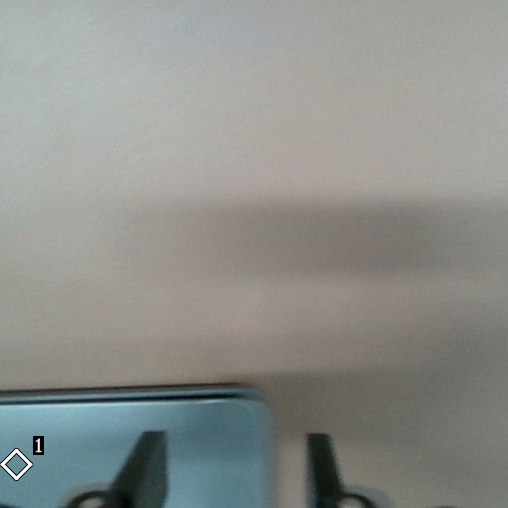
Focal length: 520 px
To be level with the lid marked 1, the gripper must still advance 0.06 m.
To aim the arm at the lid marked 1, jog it 0.10 m to the left and 0.03 m down.
